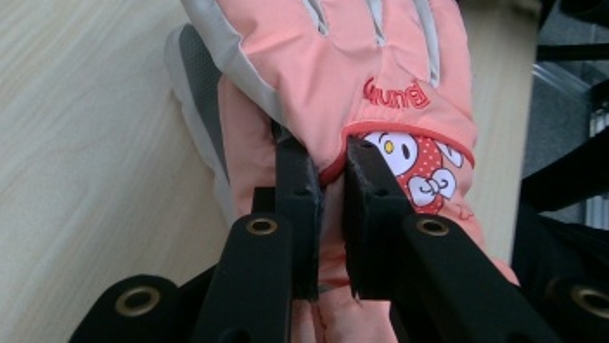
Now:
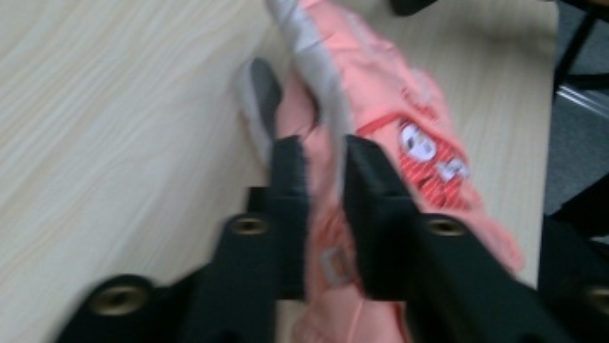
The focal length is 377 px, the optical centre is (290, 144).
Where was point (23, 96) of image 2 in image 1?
out of view
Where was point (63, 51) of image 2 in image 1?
out of view
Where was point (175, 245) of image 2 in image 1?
[118, 253]
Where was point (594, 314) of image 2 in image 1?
on the gripper
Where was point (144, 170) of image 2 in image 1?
[79, 163]
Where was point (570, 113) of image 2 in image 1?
hidden
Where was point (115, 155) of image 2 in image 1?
[40, 143]
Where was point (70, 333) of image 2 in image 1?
on the gripper
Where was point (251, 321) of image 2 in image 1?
on the gripper
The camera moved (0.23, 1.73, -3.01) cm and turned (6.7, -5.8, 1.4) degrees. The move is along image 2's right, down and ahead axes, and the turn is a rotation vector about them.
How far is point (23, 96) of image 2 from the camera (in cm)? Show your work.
Match in image 1: out of view, so can't triangulate
Estimated depth: about 21.9 cm
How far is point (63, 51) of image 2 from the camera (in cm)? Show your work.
Match in image 1: out of view, so can't triangulate
Estimated depth: about 23.7 cm
